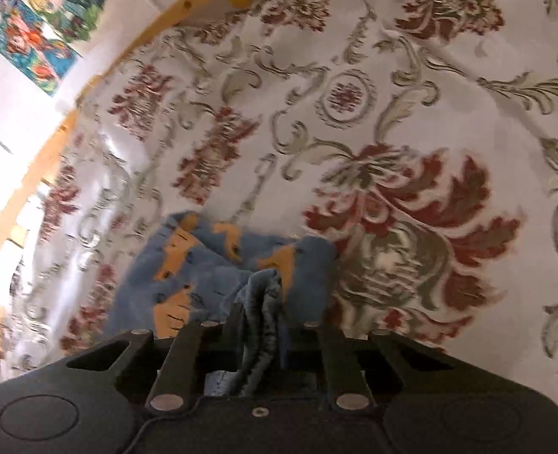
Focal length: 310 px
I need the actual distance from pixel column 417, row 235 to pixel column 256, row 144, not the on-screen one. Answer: 0.233 metres
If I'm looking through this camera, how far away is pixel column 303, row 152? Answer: 0.299 metres
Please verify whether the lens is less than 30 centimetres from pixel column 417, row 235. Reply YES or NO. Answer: YES
